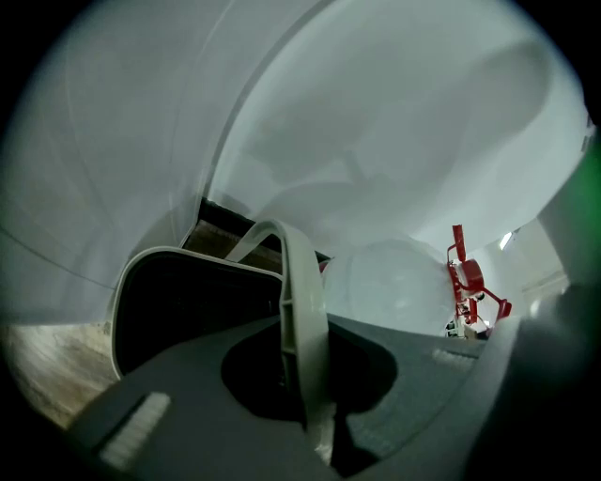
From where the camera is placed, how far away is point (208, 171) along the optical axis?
231 millimetres

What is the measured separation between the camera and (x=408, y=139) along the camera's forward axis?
17.2cm

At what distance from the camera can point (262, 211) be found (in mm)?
338

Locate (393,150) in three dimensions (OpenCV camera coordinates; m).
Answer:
(0.158, -0.155, 0.195)

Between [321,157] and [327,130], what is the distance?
0.047 meters

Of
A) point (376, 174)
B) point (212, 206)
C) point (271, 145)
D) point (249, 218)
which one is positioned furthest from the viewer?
point (249, 218)

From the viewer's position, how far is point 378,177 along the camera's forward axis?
0.244 m

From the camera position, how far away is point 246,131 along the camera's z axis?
180 mm

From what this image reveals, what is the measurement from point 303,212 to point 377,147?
0.206 meters

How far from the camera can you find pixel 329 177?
0.832ft

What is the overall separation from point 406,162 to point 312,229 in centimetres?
27.3

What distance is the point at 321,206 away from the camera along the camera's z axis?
0.319m

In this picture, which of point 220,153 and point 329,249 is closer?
point 220,153

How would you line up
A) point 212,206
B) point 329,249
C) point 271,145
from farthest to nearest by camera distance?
point 329,249 → point 212,206 → point 271,145

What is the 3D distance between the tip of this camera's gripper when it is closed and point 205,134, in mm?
221

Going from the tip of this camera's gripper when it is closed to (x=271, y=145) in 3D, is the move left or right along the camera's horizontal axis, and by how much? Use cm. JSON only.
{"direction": "left", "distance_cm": 5.8}

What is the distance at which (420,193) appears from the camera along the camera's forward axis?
26.3cm

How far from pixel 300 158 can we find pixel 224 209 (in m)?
0.223

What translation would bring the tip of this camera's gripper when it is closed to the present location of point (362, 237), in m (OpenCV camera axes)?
(0.177, -0.064, 0.304)

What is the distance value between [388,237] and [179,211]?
1.732 feet

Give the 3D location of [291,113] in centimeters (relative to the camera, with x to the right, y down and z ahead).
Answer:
(-1.5, -18.2, 16.1)

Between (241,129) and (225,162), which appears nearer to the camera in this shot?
(241,129)

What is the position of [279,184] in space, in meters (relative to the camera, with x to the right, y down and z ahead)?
(-0.046, -0.113, 0.271)

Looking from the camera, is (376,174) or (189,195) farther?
(376,174)

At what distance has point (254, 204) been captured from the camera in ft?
1.038

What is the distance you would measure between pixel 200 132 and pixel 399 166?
315 mm
